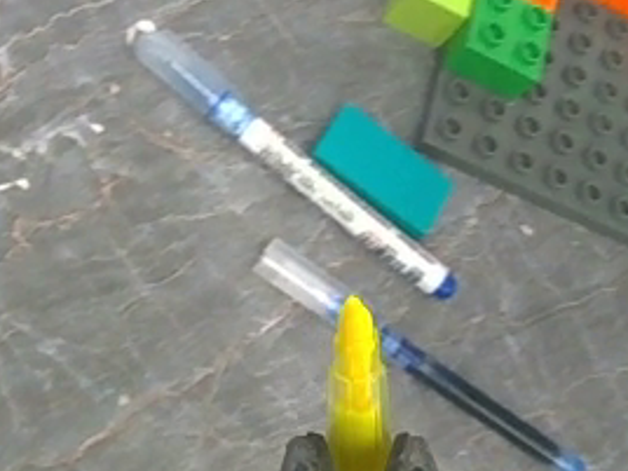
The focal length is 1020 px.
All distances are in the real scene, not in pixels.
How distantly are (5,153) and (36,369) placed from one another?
0.069 m

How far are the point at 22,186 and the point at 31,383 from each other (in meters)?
0.062

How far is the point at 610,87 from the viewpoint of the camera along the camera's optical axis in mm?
413

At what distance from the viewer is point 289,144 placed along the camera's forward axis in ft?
1.157

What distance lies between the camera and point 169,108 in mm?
351

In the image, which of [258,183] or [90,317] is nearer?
[90,317]

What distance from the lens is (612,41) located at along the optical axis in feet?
1.387

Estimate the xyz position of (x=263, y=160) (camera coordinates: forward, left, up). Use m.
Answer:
(0.353, 0.017, 0.025)

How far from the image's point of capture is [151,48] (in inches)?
13.59

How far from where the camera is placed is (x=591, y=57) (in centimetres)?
41.6

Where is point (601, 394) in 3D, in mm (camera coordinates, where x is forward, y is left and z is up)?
(379, -110, -61)

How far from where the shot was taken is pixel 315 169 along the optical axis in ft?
1.157

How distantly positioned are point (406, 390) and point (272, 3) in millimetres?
148

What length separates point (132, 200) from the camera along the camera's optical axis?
336 mm

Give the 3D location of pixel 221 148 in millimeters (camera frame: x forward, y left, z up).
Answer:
(353, 31, 29)

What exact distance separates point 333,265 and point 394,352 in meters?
0.038

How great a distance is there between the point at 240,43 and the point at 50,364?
5.24 inches

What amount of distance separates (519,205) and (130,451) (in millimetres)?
177

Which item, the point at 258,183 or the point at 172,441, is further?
the point at 258,183

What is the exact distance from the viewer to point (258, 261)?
34.5 centimetres
